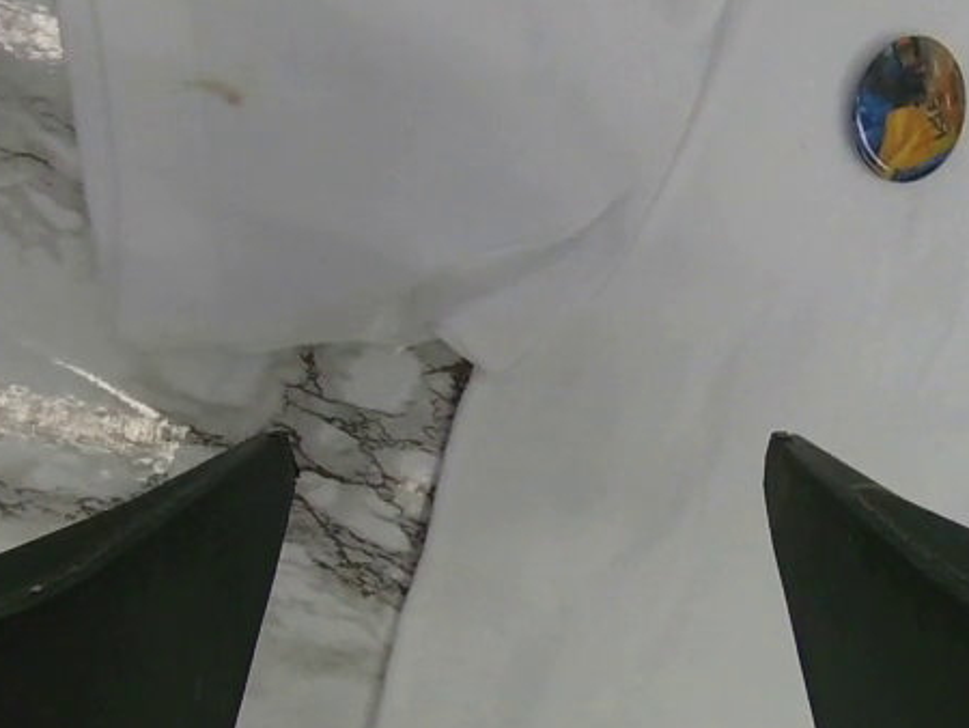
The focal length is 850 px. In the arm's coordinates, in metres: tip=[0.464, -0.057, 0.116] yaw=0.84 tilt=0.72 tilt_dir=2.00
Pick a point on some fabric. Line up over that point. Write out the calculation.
Fabric: pixel (390, 59)
Going straight down, the gripper lands at: (425, 343)
Offset right in the image ≈ -0.007 m
Offset up in the image ≈ 0.075 m
Image right, in the arm's axes = (cos(yaw), sin(yaw)) = (cos(0.84), sin(0.84)) = (0.667, 0.745)
Image up, in the arm's axes = (-sin(yaw), cos(yaw)) = (-0.745, 0.667)
Move = offset right · image right + offset up · image up = -0.007 · (0.667, 0.745) + 0.075 · (-0.745, 0.667) = (-0.061, 0.045) m
New position = tip + move = (0.464, -0.057) + (-0.061, 0.045) = (0.403, -0.012) m
Distance to move = √((-0.061)² + 0.045²) = 0.076 m
Lined up before moving (within 0.02 m)? 0.076 ≥ 0.02, so no
